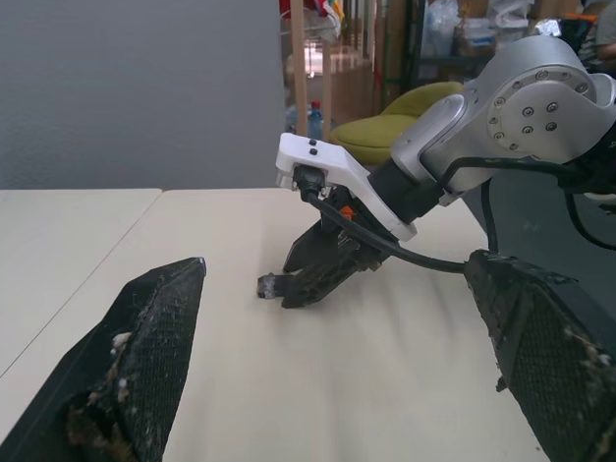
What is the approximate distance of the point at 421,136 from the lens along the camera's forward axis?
0.26m

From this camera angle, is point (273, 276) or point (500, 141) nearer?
point (500, 141)

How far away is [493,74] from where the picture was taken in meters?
0.23

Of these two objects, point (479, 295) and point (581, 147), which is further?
point (581, 147)

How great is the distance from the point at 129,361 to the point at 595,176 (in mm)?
271

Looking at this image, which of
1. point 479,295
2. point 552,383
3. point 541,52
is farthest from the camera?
point 541,52

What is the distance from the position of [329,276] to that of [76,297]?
0.804 feet

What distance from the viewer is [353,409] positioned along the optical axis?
9.57 inches

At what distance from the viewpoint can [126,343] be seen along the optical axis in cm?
6.2

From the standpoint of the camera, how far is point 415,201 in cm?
27.0

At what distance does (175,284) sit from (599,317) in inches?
3.12

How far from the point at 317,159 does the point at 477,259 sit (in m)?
0.17

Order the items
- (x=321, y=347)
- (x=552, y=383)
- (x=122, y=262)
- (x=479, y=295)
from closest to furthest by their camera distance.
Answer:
1. (x=552, y=383)
2. (x=479, y=295)
3. (x=321, y=347)
4. (x=122, y=262)

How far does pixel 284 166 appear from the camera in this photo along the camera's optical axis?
25.3 cm

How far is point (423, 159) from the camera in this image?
260mm

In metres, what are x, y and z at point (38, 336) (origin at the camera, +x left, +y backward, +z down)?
(0.222, -0.319, 0.087)

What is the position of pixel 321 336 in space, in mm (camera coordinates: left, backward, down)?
(-11, -296, 80)

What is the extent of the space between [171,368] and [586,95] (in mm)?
248

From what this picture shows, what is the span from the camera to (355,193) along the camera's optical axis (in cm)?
26.6

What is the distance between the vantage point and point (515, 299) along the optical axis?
0.262 feet

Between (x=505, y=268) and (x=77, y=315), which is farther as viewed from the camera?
(x=77, y=315)

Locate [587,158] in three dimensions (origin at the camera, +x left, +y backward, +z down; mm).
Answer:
(-168, -234, -44)

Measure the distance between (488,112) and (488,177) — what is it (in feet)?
0.15
